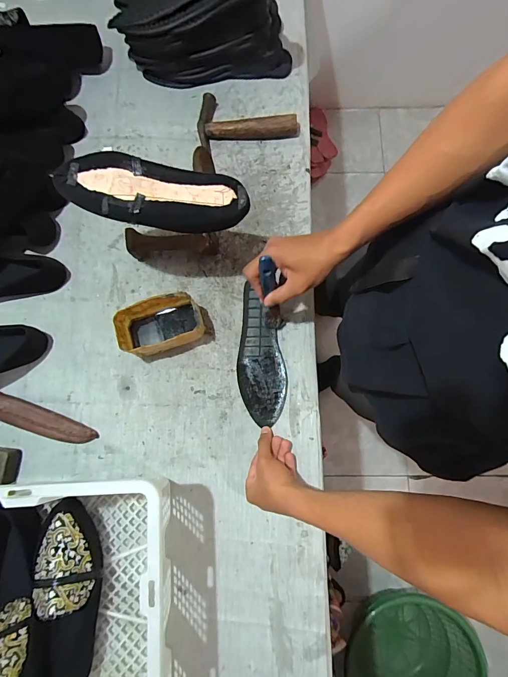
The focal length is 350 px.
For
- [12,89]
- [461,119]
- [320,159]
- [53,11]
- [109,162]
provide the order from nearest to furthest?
[461,119] → [109,162] → [12,89] → [53,11] → [320,159]

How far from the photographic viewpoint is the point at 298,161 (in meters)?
0.636

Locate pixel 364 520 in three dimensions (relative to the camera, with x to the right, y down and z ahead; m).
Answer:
(0.110, 0.181, 0.348)

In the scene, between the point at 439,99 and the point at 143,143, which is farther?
the point at 439,99

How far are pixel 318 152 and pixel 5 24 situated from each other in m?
1.105

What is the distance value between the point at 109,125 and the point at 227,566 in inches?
30.79

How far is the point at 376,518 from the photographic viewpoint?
340 millimetres

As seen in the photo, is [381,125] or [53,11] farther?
[381,125]

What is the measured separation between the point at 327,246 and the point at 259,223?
0.216m

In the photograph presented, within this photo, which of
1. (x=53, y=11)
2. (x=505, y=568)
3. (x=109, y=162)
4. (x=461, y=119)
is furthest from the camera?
(x=53, y=11)

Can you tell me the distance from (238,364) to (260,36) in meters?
0.562

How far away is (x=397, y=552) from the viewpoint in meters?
0.305

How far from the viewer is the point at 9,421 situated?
0.544 metres

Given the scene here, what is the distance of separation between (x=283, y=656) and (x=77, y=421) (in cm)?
45.4

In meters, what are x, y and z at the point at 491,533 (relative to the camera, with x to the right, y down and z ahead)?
(0.177, 0.145, 0.261)

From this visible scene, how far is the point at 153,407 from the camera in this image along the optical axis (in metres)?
0.567

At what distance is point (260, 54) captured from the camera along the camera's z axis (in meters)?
0.628

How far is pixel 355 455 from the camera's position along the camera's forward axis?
1.245 meters

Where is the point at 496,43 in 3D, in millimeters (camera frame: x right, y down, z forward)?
(695, -846, 1005)

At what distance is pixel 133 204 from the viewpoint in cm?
42.6

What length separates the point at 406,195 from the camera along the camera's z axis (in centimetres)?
38.1

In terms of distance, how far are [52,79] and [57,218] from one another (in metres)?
0.224

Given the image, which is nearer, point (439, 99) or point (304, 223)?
point (304, 223)
